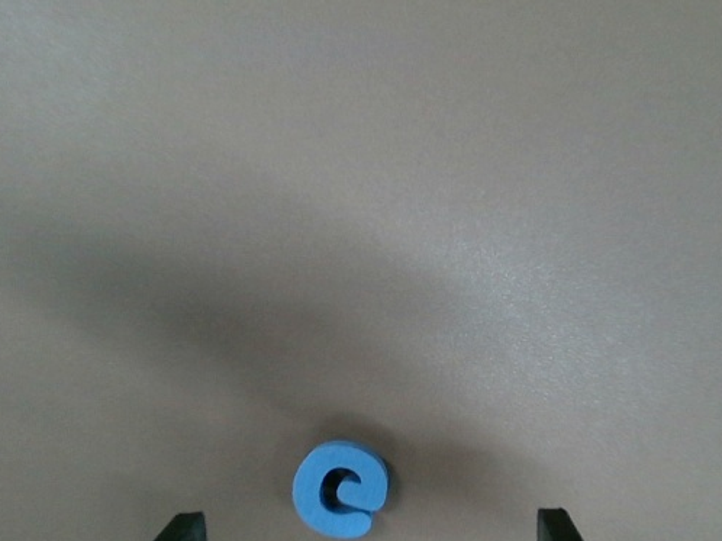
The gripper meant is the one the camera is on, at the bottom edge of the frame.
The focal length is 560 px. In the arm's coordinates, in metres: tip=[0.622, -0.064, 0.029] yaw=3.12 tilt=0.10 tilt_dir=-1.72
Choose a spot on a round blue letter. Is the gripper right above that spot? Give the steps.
Round blue letter: at (339, 492)
Spot straight below the gripper: (377, 490)
Error right in the picture: about -0.013 m
Error up in the picture: about -0.001 m
Picture right, in the arm's axes = (cos(yaw), sin(yaw)) = (cos(3.12), sin(3.12)) = (-1.000, 0.022)
Picture up, in the arm's axes = (-sin(yaw), cos(yaw)) = (-0.022, -1.000)
Move = error right * picture right + error up * picture up = -0.013 * (-1.000, 0.022) + (-0.001) * (-0.022, -1.000) = (0.013, 0.001) m
Target = tip + move = (0.622, -0.064) + (0.013, 0.001) = (0.635, -0.063) m
Length of the move = sqrt(0.013^2 + 0.001^2) = 0.013 m
Lined up (within 0.02 m)? 0.013 < 0.02, so yes
